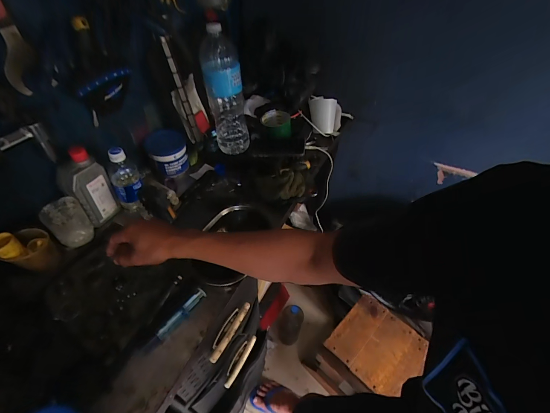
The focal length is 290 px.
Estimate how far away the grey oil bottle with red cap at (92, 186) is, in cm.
63.8
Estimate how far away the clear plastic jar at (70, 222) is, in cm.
62.0
